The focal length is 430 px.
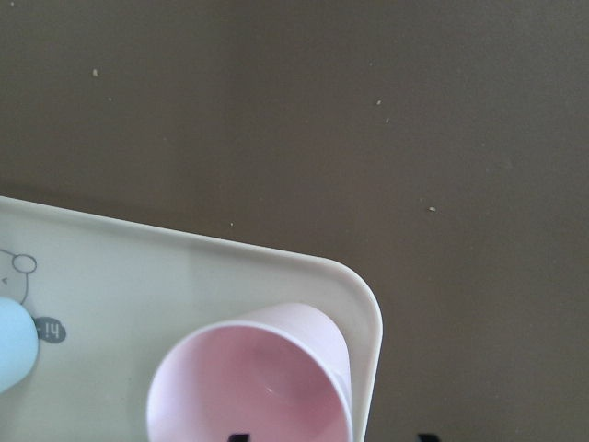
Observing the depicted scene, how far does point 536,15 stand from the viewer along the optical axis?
204 mm

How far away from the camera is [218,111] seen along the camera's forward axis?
0.795 ft

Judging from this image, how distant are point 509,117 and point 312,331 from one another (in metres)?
0.141

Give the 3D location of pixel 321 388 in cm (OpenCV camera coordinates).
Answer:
(1.4, 8.9, 22.5)

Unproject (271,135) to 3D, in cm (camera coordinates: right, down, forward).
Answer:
(-1.4, -4.6, 23.5)

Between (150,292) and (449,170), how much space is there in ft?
0.593

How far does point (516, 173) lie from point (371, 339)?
10.8cm

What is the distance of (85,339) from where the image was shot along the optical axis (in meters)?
0.263

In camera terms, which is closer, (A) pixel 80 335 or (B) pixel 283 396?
(B) pixel 283 396

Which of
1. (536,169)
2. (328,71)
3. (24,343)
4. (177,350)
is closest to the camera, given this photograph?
(177,350)

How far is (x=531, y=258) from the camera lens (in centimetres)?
20.6

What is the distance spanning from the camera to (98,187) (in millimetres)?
261

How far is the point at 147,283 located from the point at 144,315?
0.064ft

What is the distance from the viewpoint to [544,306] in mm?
205

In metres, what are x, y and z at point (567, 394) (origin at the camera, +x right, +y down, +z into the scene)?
(0.130, 0.084, 0.203)

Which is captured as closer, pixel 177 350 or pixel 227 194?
pixel 177 350

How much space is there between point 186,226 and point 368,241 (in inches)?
4.13

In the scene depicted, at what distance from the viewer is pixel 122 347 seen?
0.257 meters

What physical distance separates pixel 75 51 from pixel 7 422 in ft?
0.802

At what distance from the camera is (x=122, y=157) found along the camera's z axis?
257 mm

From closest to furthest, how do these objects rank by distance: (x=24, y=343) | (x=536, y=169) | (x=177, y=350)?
1. (x=177, y=350)
2. (x=536, y=169)
3. (x=24, y=343)

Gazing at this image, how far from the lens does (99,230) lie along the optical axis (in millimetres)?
259

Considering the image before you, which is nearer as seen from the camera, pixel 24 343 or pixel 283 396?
pixel 283 396
